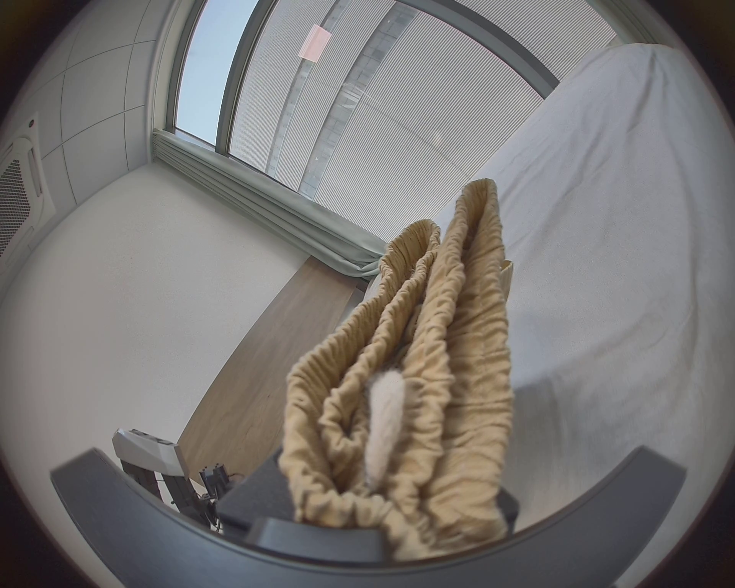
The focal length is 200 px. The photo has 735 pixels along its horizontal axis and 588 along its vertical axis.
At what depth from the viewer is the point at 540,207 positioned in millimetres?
308

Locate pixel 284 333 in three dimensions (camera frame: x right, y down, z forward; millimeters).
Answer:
(-438, 204, 1001)

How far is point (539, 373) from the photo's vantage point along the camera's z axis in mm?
186

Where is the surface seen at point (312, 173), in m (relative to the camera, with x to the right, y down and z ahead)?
(-0.356, -0.794, 1.153)

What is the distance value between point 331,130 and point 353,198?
0.44 metres

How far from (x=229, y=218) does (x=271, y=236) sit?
37.8 centimetres

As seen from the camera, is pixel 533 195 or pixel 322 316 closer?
pixel 533 195

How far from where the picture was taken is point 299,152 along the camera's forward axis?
107.5cm

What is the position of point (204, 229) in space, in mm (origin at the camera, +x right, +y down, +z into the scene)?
(-1137, -455, 1117)

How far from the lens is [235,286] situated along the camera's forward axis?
1.04m

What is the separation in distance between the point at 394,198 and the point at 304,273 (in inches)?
29.13

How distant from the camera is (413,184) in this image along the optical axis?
1.04 m

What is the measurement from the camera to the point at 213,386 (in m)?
0.71

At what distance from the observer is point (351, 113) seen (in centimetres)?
85.7

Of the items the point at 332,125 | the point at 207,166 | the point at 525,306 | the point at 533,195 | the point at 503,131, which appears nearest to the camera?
the point at 525,306

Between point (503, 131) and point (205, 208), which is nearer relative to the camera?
point (503, 131)

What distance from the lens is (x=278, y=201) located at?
114.6cm

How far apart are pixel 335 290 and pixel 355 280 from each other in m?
0.18

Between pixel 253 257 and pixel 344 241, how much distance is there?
62.1cm

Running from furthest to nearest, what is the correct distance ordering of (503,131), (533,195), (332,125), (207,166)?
(207,166) > (332,125) > (503,131) > (533,195)

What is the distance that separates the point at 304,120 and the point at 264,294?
109.1 cm

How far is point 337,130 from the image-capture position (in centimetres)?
94.1

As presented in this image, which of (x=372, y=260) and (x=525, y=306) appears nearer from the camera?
(x=525, y=306)
